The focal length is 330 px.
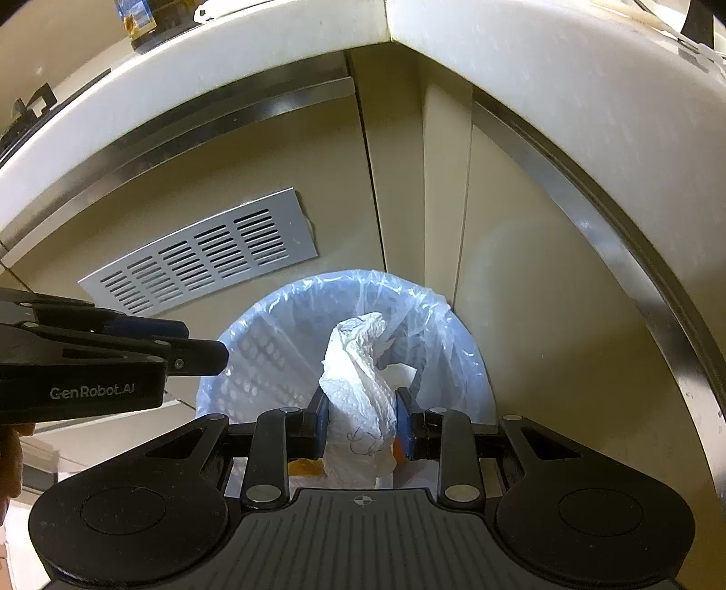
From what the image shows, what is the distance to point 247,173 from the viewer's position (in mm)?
216

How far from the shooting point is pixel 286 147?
0.681 feet

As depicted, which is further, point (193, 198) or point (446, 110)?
point (193, 198)

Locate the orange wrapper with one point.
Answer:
[304, 465]

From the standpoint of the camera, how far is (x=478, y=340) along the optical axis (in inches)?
9.94

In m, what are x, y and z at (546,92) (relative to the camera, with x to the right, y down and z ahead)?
(0.047, -0.056, 0.062)

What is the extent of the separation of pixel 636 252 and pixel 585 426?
0.09 m

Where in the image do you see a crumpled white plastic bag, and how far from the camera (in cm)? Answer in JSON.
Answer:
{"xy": [358, 376], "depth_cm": 13.0}

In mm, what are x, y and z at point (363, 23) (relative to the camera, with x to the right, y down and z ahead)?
(2, -155, 130)

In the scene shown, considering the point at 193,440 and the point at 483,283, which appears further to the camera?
the point at 483,283

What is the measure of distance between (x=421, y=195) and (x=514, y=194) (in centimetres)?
14.5

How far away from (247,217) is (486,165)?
178 millimetres

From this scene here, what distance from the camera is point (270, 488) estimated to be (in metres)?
0.06

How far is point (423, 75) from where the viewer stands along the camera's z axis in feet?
0.58

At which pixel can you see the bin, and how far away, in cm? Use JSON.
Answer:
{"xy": [272, 327], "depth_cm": 32.0}

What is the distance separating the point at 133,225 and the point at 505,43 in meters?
0.26

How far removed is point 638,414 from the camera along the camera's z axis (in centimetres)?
8.3

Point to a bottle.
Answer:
[135, 17]

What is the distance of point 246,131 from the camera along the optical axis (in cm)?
18.9

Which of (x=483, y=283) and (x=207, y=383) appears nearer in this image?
(x=483, y=283)

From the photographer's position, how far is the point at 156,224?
223mm
